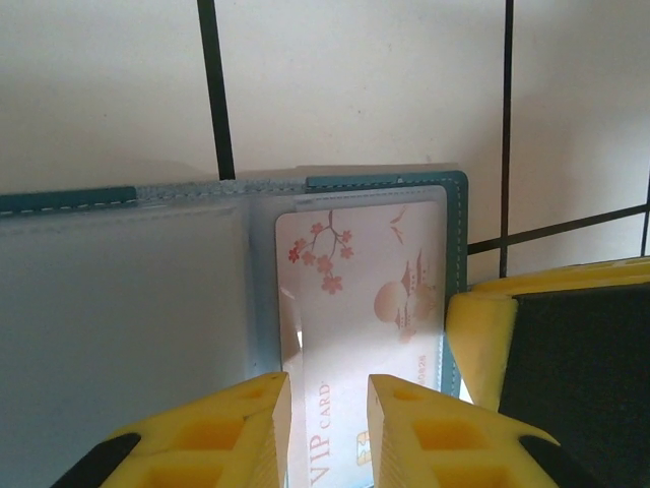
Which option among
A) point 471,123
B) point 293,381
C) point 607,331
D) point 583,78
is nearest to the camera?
point 607,331

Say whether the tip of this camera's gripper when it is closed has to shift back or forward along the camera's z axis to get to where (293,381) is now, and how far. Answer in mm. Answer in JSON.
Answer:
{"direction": "forward", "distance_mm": 18}

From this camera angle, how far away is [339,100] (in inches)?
4.34

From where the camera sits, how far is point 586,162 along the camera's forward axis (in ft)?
0.539

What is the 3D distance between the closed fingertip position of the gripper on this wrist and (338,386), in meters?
0.027

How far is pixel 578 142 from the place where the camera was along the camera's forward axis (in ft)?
0.524

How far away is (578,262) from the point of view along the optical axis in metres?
0.174

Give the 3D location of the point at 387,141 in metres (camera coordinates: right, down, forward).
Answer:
(0.019, -0.031, 0.119)

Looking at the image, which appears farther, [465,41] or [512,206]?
[512,206]

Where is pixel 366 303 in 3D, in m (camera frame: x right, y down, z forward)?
(0.013, 0.017, 0.118)

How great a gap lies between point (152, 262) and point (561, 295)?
3.74 inches

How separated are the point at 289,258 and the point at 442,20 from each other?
8.6 centimetres

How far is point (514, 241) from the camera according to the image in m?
0.153

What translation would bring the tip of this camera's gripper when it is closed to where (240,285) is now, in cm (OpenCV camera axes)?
(-2.3, -2.4, 1.2)

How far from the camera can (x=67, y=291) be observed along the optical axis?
0.089m

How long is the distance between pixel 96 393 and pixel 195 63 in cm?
8.1

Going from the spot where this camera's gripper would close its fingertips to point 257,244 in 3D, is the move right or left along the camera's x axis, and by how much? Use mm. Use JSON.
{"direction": "left", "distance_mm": 19}

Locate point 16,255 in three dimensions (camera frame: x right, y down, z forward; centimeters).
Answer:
(-6.4, 0.2, 8.3)

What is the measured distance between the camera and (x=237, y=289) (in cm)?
10.6

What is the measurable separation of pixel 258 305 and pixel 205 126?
4.8 centimetres

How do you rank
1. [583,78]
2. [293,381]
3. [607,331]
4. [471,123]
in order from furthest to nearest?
[583,78] > [471,123] > [293,381] > [607,331]

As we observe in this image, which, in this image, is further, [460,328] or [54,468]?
[460,328]

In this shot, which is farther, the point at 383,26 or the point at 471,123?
the point at 471,123

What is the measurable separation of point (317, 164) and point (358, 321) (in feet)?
0.153

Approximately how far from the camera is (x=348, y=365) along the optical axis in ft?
0.390

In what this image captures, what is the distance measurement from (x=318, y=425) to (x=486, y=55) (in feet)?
0.423

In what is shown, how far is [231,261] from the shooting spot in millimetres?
104
